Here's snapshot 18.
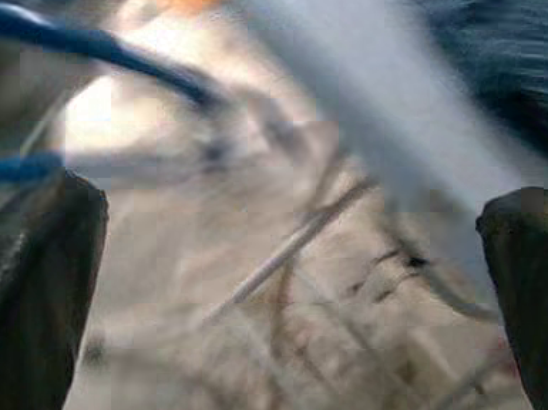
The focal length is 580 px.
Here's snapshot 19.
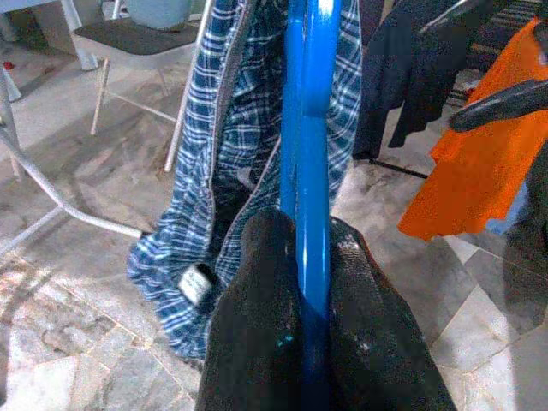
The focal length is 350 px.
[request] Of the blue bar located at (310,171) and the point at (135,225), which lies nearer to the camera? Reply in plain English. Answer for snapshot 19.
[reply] Between the blue bar located at (310,171) and the point at (135,225), the lens is nearest to the blue bar located at (310,171).
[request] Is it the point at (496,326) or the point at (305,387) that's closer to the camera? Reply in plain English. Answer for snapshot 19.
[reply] Of the two, the point at (496,326) and the point at (305,387), the one nearest the camera is the point at (305,387).
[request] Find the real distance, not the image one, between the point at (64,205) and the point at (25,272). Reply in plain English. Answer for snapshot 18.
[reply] The 3D distance between the point at (64,205) and the point at (25,272) comes to 15 mm.
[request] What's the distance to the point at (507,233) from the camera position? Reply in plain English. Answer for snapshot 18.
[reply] Seen from the camera, the point at (507,233) lies at a depth of 92 mm.
